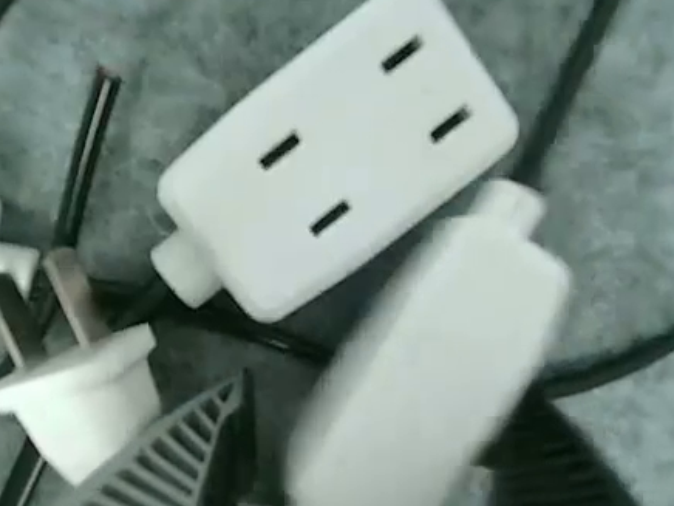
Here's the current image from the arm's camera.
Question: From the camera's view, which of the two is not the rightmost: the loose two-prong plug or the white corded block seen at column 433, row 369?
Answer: the loose two-prong plug

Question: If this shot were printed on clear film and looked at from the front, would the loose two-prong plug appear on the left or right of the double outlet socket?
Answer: left

